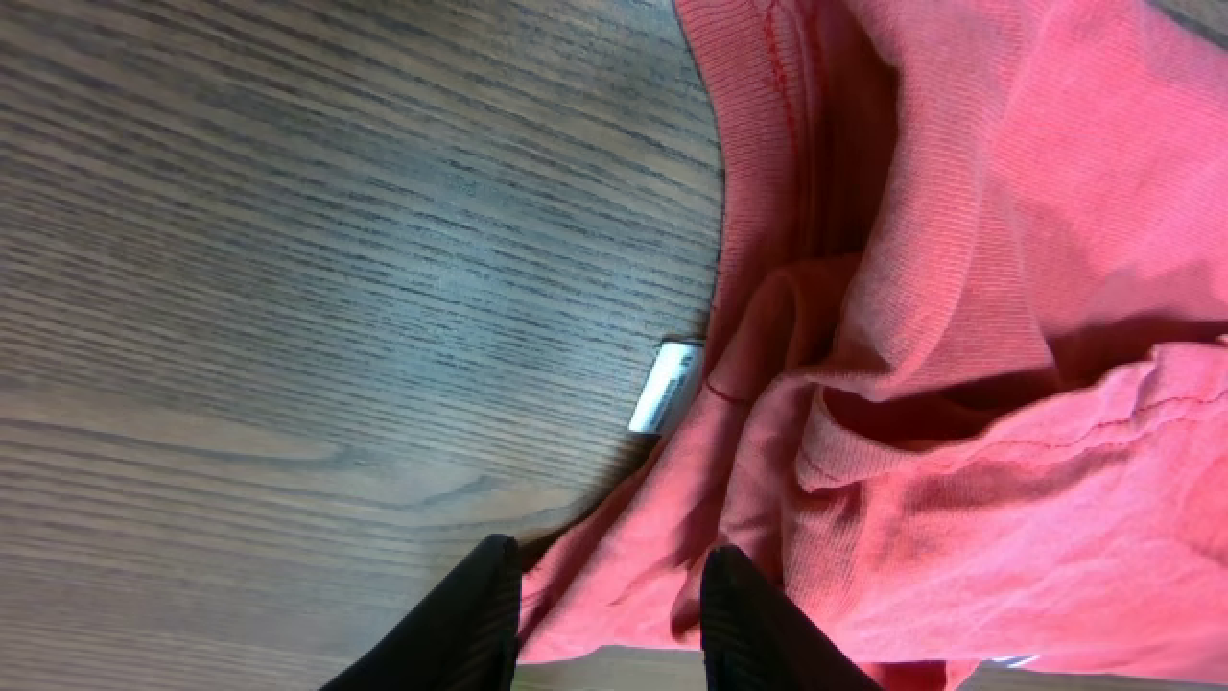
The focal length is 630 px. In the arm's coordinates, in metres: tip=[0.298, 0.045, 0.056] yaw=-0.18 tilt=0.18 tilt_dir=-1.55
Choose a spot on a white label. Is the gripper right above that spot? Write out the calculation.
White label: at (672, 384)
Spot straight below the gripper: (603, 323)
Offset right in the picture ≈ 0.018 m
Offset up in the picture ≈ -0.019 m
Picture right, in the arm's axes = (cos(yaw), sin(yaw)) = (cos(-0.18), sin(-0.18)) = (0.984, -0.179)
Picture up, in the arm's axes = (-sin(yaw), cos(yaw)) = (0.179, 0.984)
Move = offset right × picture right + offset up × picture up = 0.018 × (0.984, -0.179) + (-0.019) × (0.179, 0.984) = (0.014, -0.022) m
New position = tip + move = (0.298, 0.045) + (0.014, -0.022) = (0.312, 0.023) m
Length of the move = √(0.014² + (-0.022)²) = 0.026 m
Lined up (within 0.02 m)? 0.026 ≥ 0.02, so no
